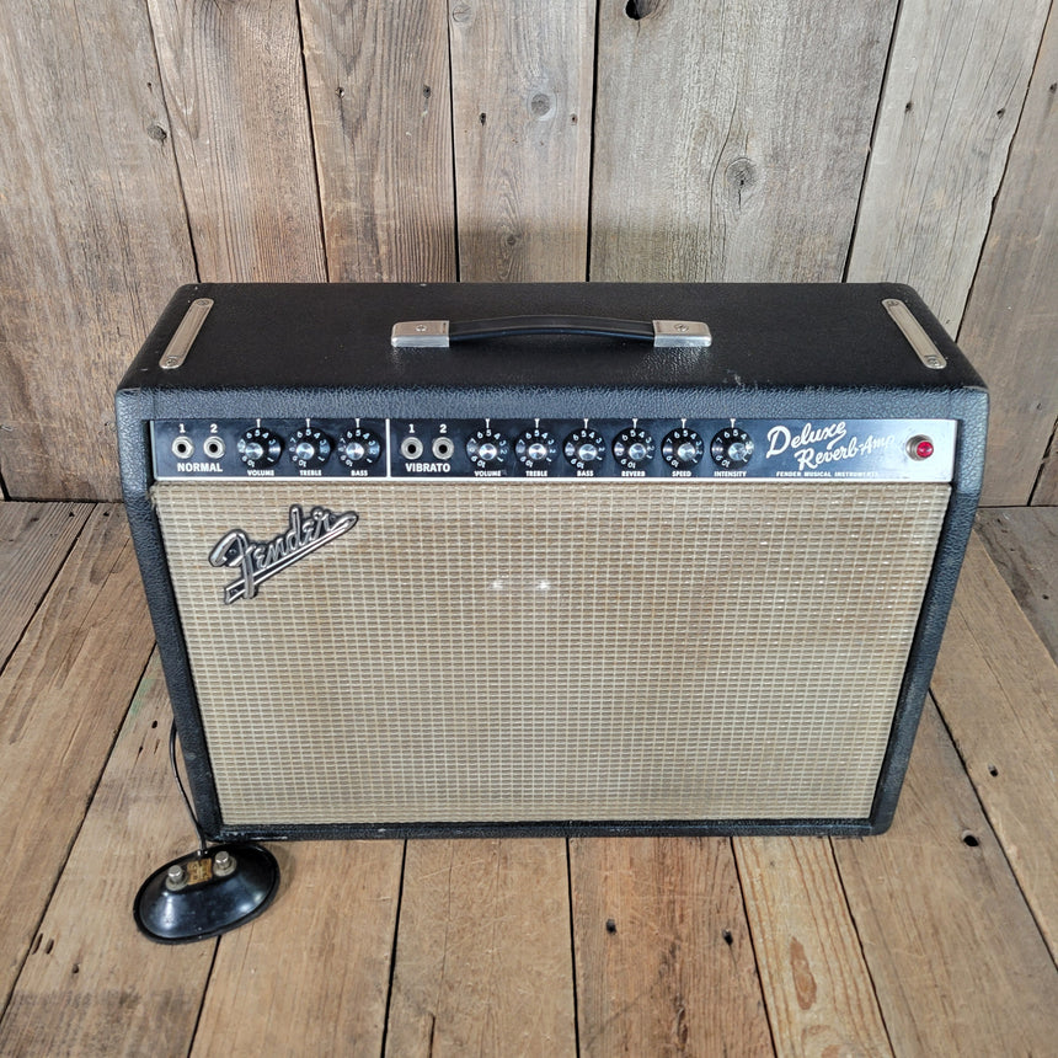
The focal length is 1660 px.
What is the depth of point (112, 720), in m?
1.508
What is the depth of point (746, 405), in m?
1.182
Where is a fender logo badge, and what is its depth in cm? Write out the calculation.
Position in the image: (277, 548)
Edge pixels: (210, 565), (354, 511)
Apparent size = √((354 − 210)² + (565 − 511)²) = 154 px
True size ≈ 11.3 cm
Depth = focal length × true size ÷ apparent size = 1660 × 11.3 ÷ 154 = 121.8 cm
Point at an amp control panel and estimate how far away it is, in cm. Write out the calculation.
Position in the image: (556, 447)
Edge pixels: (156, 447), (950, 453)
Apparent size = √((950 − 156)² + (453 − 447)²) = 794 px
True size ≈ 56.9 cm
Depth = focal length × true size ÷ apparent size = 1660 × 56.9 ÷ 794 = 119.0 cm
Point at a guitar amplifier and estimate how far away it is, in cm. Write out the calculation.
Position in the image: (548, 549)
Edge pixels: (142, 555), (960, 549)
Apparent size = √((960 − 142)² + (555 − 549)²) = 818 px
True size ≈ 61.4 cm
Depth = focal length × true size ÷ apparent size = 1660 × 61.4 ÷ 818 = 124.6 cm
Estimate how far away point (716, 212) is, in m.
1.562
